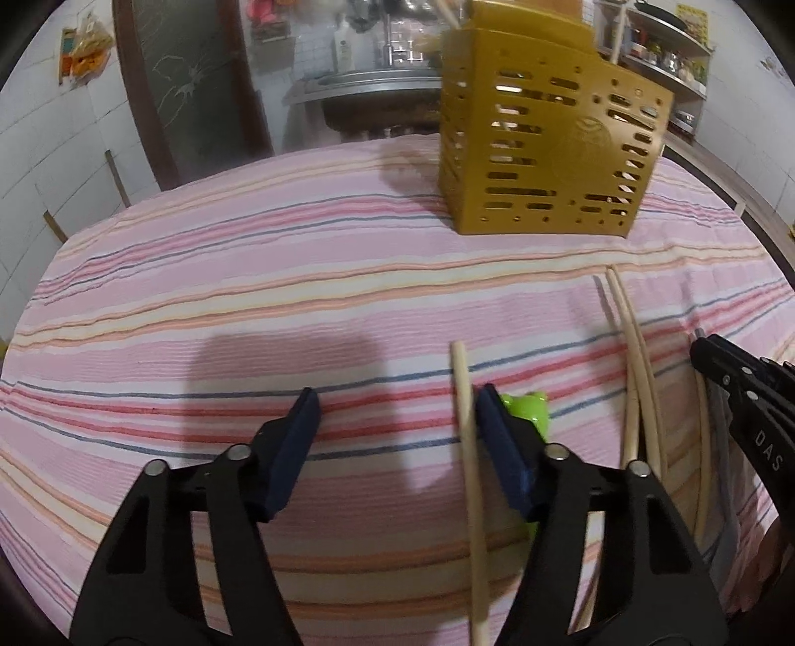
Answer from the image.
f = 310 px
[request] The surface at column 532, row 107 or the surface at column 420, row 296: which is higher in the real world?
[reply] surface at column 532, row 107
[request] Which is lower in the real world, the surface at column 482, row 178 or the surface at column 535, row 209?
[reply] surface at column 535, row 209
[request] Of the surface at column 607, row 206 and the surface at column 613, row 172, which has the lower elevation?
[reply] surface at column 607, row 206
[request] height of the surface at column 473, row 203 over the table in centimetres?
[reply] 1.8
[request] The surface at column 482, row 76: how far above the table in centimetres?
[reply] 9.8
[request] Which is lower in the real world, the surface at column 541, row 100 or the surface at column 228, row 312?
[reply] surface at column 228, row 312
